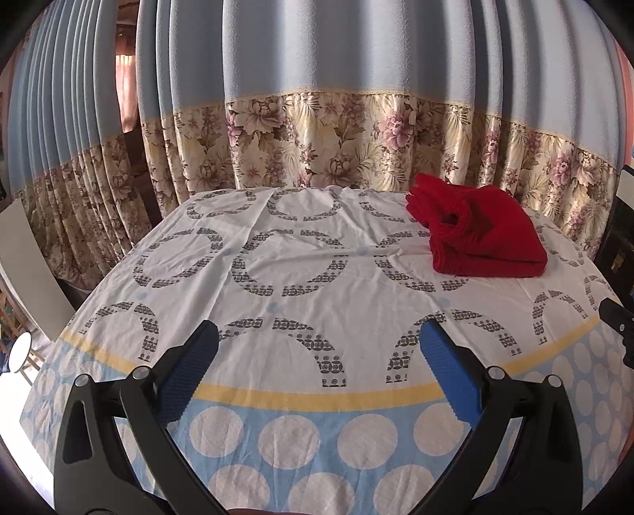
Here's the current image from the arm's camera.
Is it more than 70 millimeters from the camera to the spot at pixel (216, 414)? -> Yes
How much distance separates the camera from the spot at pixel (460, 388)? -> Roughly 69 millimeters from the viewpoint.
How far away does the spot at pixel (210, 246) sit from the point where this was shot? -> Its depth is about 384 millimeters.
